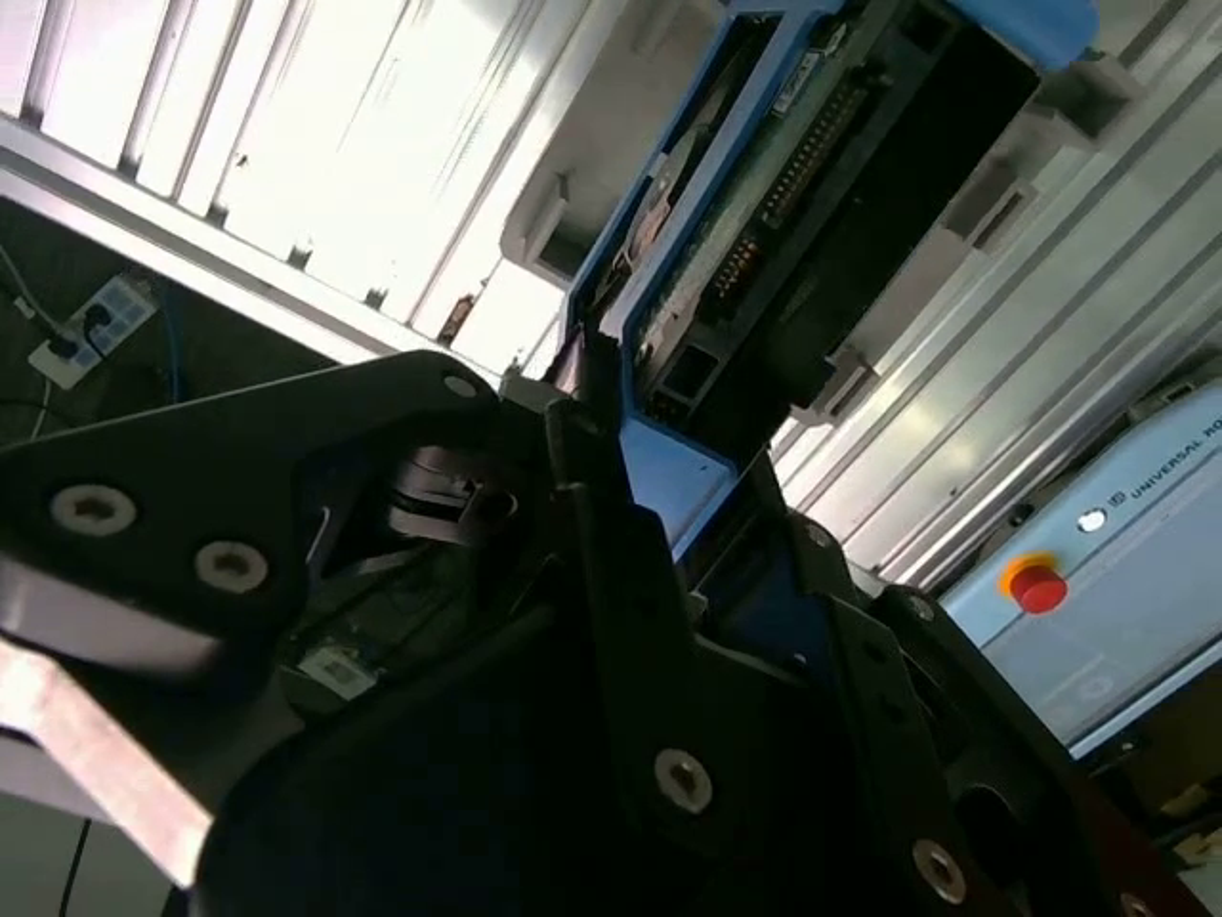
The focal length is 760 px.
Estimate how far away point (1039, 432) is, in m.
0.455
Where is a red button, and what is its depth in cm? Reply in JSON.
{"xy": [1037, 587], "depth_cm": 44.2}
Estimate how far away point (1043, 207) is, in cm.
38.0
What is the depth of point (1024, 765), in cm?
9.9
